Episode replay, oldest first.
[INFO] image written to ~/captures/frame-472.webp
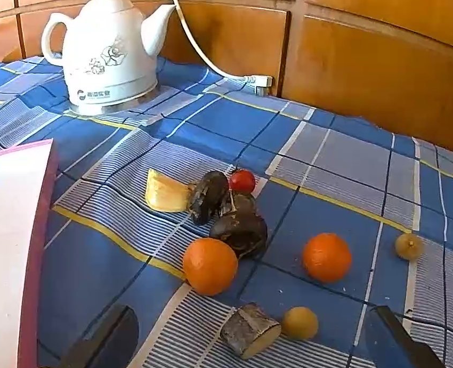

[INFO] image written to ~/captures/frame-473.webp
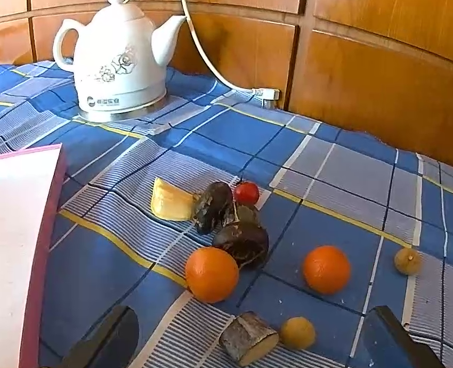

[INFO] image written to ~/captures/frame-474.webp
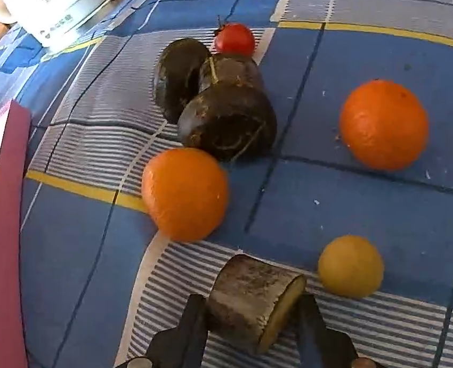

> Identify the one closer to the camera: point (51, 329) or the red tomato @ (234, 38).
point (51, 329)
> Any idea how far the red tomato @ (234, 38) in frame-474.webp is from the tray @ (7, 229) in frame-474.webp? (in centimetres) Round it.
approximately 20 cm
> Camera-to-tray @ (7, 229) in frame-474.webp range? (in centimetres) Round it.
approximately 19 cm
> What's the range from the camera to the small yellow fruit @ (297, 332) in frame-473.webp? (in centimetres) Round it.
approximately 20 cm
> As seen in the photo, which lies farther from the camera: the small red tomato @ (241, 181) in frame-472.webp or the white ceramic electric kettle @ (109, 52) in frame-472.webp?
the white ceramic electric kettle
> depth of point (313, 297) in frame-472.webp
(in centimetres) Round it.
approximately 24 cm
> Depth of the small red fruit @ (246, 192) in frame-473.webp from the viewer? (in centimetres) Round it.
approximately 32 cm
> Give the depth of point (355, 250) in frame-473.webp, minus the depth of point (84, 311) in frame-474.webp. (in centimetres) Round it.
14 cm
